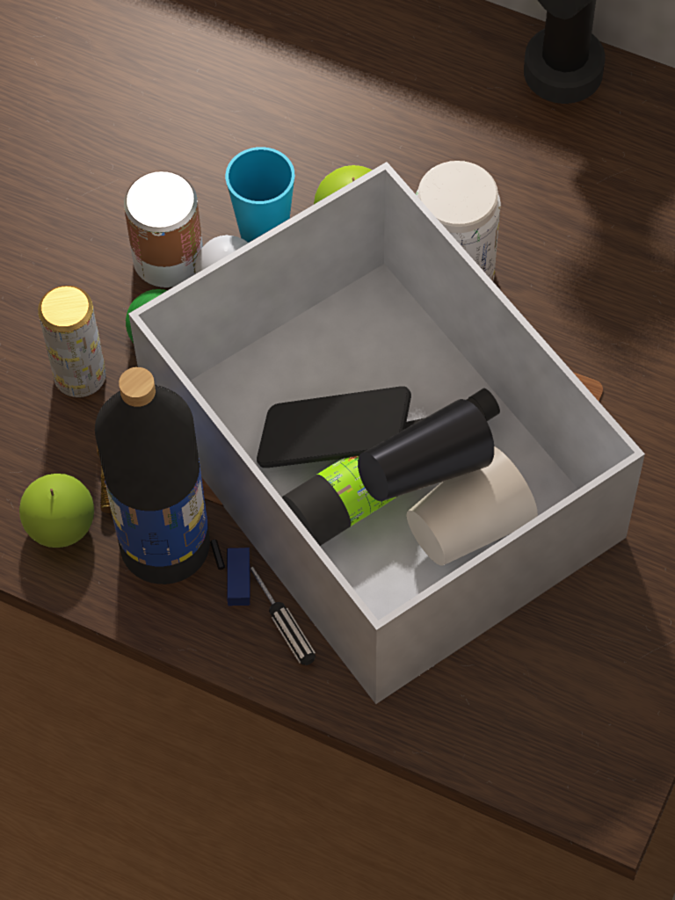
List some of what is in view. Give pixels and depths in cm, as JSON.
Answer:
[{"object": "phone", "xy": [331, 426], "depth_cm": 222.4}, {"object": "cup", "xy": [260, 190], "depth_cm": 236.0}]

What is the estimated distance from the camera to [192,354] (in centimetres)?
226.4

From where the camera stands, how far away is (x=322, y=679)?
214.7cm

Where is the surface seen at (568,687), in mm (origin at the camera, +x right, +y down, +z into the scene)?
(217, 224, 2140)

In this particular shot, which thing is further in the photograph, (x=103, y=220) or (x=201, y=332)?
(x=103, y=220)

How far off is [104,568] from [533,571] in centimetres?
41.8

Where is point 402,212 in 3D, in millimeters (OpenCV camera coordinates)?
(64, -234, 2243)

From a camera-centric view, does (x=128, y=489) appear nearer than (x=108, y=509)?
Yes

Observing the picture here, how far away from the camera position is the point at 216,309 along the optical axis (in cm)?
222.6

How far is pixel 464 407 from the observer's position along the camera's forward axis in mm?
2123

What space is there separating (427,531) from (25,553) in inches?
15.57

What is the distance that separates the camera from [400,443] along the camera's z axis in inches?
82.29

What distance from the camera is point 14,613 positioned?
307.0cm

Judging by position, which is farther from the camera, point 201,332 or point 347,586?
point 201,332

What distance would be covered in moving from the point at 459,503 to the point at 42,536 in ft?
1.310

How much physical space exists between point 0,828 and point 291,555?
989 millimetres

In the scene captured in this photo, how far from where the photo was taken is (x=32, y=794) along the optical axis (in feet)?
9.666

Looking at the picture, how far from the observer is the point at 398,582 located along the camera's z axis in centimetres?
219.1
